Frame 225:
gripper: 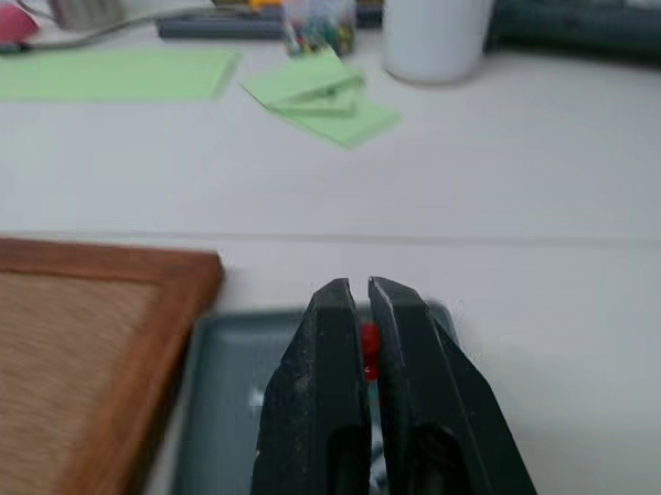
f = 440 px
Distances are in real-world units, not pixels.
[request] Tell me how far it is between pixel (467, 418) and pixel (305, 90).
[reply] Going straight from pixel (467, 418) to pixel (305, 90) covers 30cm.
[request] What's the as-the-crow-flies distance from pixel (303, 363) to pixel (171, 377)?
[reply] The distance separating pixel (303, 363) and pixel (171, 377) is roughly 10cm.
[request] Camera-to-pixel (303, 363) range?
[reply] Along the camera's viewing axis, pixel (303, 363) is 7cm out.
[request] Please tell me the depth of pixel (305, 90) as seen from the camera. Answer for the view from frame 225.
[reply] The scene depth at pixel (305, 90) is 32cm.
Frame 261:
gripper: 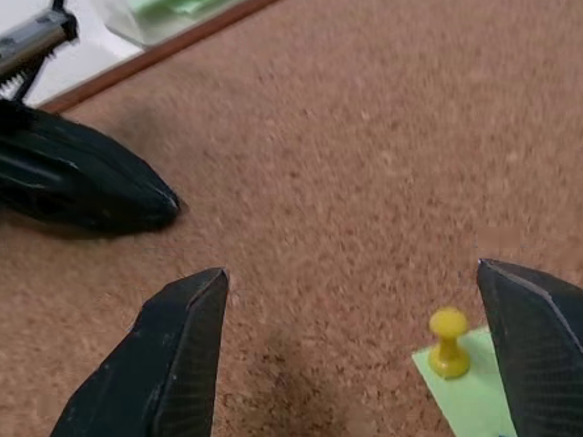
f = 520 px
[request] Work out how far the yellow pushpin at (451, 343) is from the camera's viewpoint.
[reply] From the lens, the yellow pushpin at (451, 343) is about 10cm away.
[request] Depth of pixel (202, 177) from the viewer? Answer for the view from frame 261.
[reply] In camera coordinates, pixel (202, 177) has a depth of 18cm.
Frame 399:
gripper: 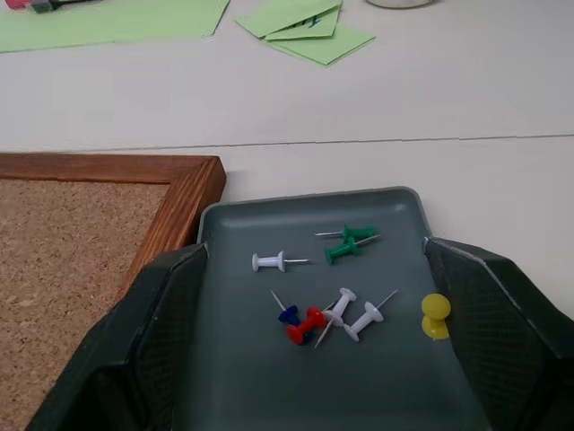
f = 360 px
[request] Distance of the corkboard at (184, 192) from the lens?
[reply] Looking through the camera, the corkboard at (184, 192) is about 17cm away.
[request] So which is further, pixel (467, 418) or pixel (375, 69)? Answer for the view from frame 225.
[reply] Looking at pixel (467, 418) and pixel (375, 69), the one further back is pixel (375, 69).
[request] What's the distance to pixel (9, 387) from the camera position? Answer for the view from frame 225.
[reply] By my estimate, pixel (9, 387) is 14cm from the camera.
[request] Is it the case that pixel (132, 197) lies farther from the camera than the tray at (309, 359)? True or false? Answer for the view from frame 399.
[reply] True.
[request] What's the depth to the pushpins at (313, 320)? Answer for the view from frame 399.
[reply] Looking through the camera, the pushpins at (313, 320) are about 14cm away.
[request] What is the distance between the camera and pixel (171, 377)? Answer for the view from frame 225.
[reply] The picture puts pixel (171, 377) at a depth of 15cm.
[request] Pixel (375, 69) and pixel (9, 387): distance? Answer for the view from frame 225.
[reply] A string stretched from pixel (375, 69) to pixel (9, 387) would measure 32cm.
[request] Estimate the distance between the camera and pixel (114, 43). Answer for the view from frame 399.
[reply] The picture puts pixel (114, 43) at a depth of 32cm.
